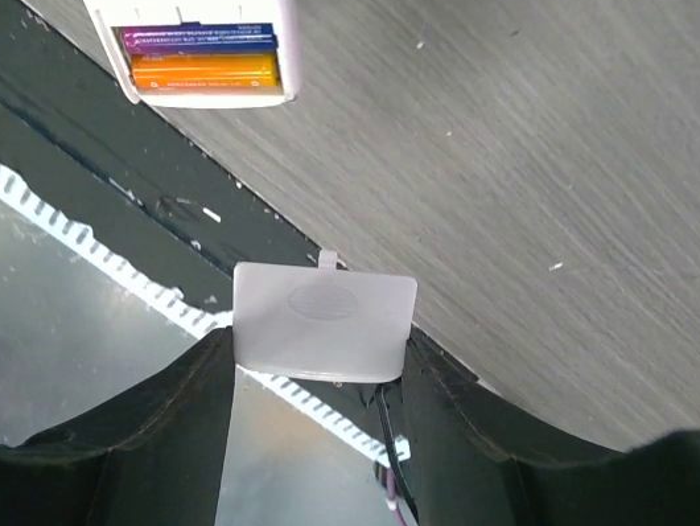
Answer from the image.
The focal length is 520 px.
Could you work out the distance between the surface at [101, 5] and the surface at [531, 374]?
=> 34.7 centimetres
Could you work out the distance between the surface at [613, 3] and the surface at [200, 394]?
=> 26.1 centimetres
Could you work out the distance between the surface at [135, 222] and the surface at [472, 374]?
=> 26.1 centimetres
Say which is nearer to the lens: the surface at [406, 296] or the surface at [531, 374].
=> the surface at [406, 296]
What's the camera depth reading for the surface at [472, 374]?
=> 38.2 centimetres
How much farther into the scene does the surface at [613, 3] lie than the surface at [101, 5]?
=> 12.0 centimetres
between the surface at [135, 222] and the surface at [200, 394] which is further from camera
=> the surface at [135, 222]
